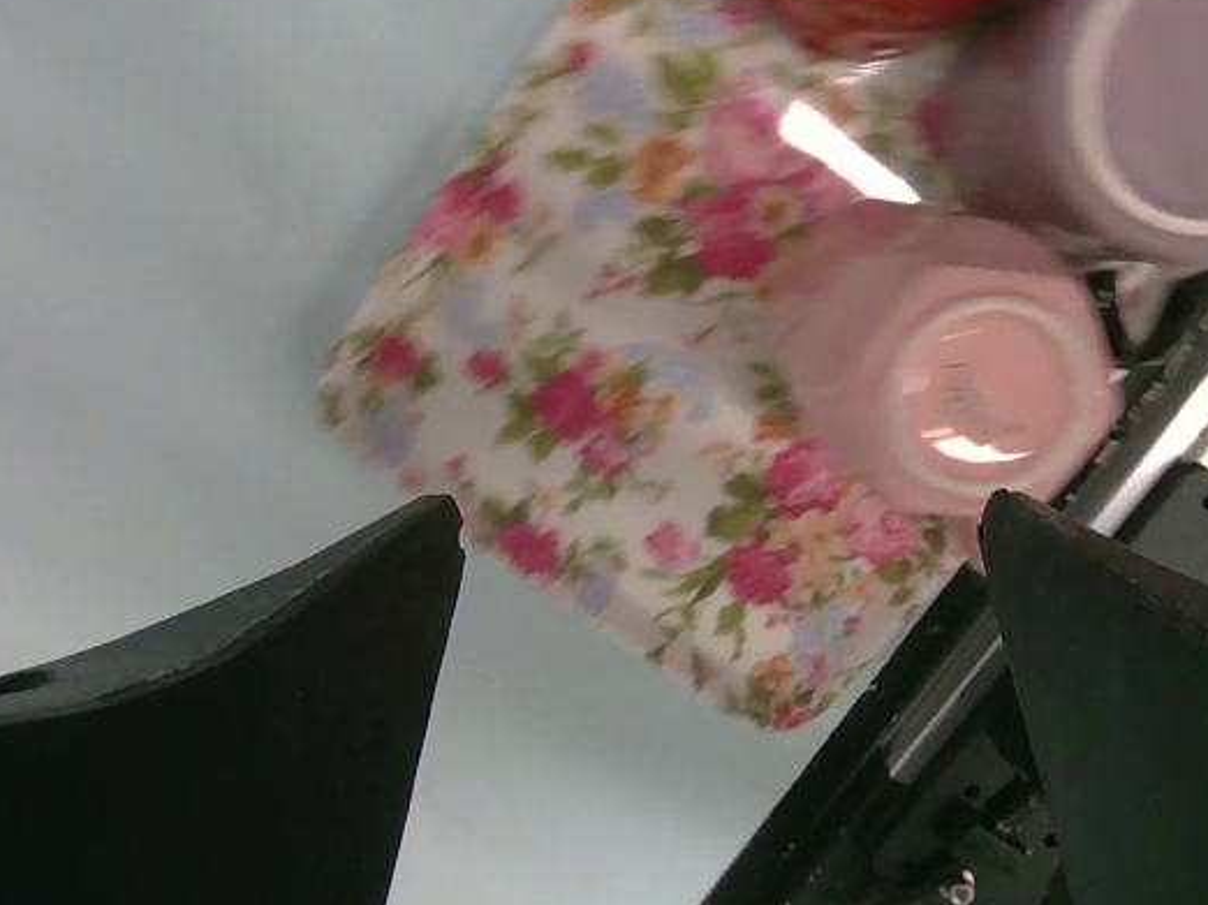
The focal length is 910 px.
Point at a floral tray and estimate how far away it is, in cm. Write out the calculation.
Location: (556, 364)
Opposite edges: (553, 590), (921, 53)
Size in the image = sqrt((921 - 553)^2 + (590 - 53)^2) = 651 px
Physical size: about 21.8 cm
Depth = focal length * physical size / size in the image = 910 * 21.8 / 651 = 30.5 cm
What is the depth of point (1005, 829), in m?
0.35
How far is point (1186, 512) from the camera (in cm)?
32.6
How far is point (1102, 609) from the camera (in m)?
0.10
